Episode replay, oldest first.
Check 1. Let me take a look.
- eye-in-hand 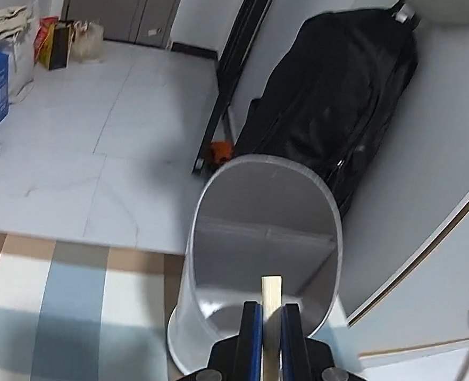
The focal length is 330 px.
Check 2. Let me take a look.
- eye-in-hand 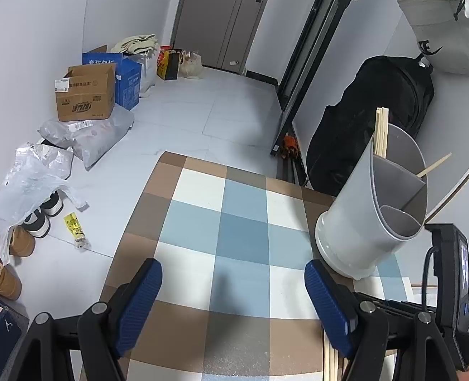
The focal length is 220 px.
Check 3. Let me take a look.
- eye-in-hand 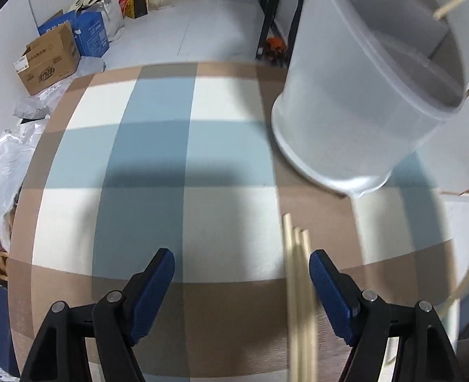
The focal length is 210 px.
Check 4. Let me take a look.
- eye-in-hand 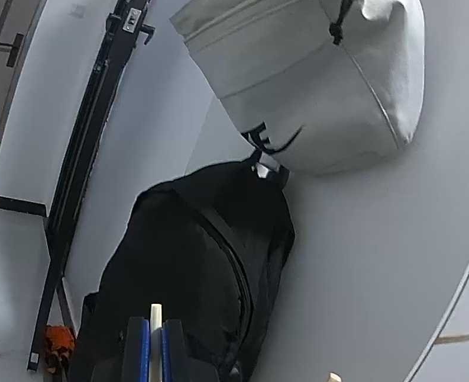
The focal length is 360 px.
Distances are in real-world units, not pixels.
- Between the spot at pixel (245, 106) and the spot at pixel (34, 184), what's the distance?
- ~2146 mm
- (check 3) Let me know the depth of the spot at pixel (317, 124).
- ~111 mm
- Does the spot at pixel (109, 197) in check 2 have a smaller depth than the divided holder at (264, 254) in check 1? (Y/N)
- N
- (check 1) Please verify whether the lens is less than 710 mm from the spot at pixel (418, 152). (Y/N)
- Y
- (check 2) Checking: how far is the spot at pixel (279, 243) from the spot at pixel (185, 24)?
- ~2456 mm
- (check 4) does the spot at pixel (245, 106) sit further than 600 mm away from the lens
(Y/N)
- N
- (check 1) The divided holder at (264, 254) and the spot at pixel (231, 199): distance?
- ~47 mm
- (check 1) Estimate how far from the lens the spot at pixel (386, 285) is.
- ~427 mm
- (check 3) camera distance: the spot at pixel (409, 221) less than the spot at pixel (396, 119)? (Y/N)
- N
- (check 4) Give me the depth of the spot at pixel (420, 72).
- ~296 mm
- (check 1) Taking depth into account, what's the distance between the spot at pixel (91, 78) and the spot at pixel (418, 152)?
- ~1622 mm
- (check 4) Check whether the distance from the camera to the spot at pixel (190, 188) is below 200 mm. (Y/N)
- N
